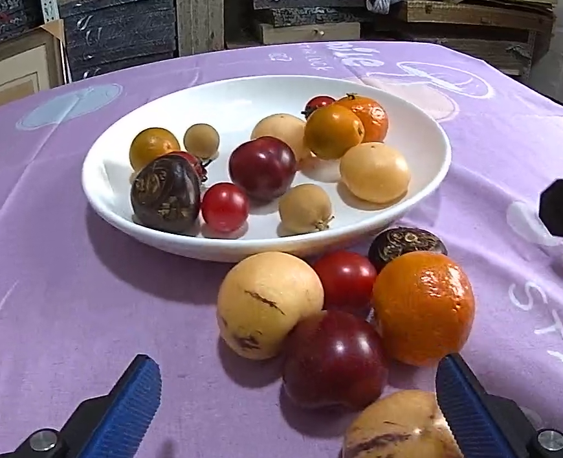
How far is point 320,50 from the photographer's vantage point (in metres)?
0.626

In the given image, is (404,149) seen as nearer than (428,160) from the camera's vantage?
No

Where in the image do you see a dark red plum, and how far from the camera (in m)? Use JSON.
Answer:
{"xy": [336, 360], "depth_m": 0.132}

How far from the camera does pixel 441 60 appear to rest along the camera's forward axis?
592 mm

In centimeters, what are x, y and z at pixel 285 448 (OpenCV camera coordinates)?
(0.1, 8.5, 13.8)

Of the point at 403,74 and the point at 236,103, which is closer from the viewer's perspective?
the point at 236,103

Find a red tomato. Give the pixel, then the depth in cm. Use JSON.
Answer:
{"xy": [345, 274], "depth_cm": 17.7}

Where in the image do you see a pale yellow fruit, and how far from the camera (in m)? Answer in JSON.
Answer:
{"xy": [266, 304], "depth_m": 0.146}

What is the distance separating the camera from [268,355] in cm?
15.3

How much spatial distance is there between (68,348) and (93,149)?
15.4 cm

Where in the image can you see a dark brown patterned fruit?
(406, 242)

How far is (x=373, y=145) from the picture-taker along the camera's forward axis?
240 millimetres

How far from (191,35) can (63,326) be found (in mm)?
1292

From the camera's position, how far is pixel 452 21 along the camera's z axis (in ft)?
3.914

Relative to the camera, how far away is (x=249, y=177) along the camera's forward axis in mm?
233

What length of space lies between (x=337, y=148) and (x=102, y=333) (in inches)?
7.11

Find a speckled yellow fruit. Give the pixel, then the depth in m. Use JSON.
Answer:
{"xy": [402, 449], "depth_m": 0.103}

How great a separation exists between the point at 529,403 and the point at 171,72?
23.46 inches

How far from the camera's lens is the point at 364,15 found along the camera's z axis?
1264mm

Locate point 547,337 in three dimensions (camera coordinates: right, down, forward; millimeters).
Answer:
(138, 55, 167)

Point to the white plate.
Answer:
(117, 205)

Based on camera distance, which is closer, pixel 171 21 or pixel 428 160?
pixel 428 160

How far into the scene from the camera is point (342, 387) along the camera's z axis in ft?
0.426
